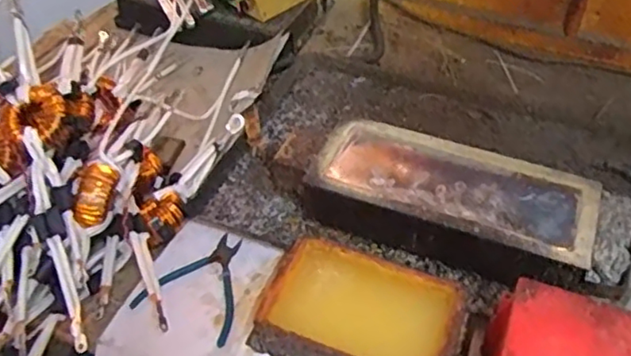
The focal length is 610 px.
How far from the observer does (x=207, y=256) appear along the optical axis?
784 millimetres

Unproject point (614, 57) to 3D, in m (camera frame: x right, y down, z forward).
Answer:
(0.540, -0.217, 1.086)

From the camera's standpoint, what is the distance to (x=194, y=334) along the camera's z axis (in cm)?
70.7

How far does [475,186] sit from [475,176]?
1.6cm

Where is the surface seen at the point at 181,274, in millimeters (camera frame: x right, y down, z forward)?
(-165, 119, 765)

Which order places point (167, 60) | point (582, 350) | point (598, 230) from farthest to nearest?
point (167, 60), point (598, 230), point (582, 350)

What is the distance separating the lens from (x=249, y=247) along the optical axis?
0.790 meters

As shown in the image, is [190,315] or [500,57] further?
[500,57]

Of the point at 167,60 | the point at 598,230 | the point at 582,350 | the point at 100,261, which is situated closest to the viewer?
the point at 582,350

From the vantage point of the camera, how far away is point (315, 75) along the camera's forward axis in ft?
3.424

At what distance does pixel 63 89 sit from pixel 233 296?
0.330 meters

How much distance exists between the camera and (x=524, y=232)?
0.690 metres

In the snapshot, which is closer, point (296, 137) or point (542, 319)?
point (542, 319)

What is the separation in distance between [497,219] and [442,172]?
9.4cm

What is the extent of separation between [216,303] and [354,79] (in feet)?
1.510

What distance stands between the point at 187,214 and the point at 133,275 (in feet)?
0.333

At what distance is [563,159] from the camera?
0.900 metres

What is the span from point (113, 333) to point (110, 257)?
110 millimetres

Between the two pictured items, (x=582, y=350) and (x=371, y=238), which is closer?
(x=582, y=350)

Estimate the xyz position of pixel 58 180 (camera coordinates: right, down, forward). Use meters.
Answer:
(-0.302, 0.003, 0.730)

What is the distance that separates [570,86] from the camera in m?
1.050

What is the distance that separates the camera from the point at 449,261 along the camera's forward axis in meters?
0.743

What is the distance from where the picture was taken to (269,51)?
99.2 centimetres
